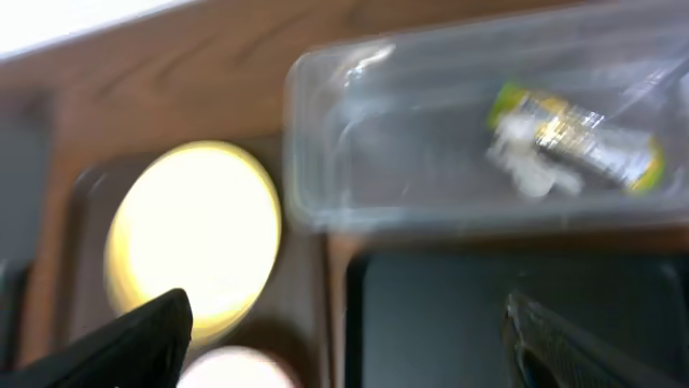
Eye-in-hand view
Give me the fingertip distance to the wrapper at (571, 141). Answer: approximately 26.4 centimeters
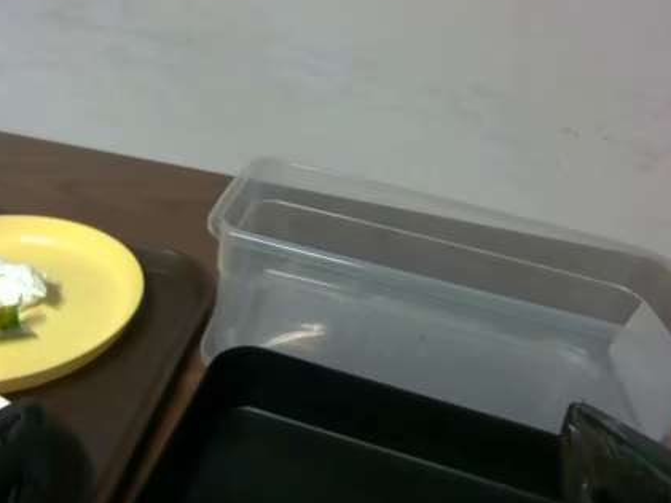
Give me the fingertip distance to the plate at (62, 285). Answer: approximately 32.9 centimeters
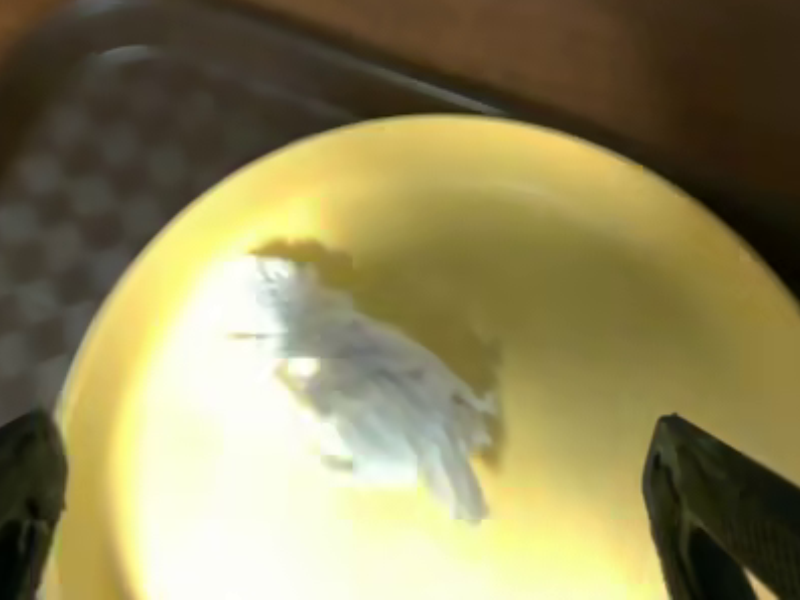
Give me the fingertip distance to the round yellow plate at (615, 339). Answer: approximately 9.4 centimeters
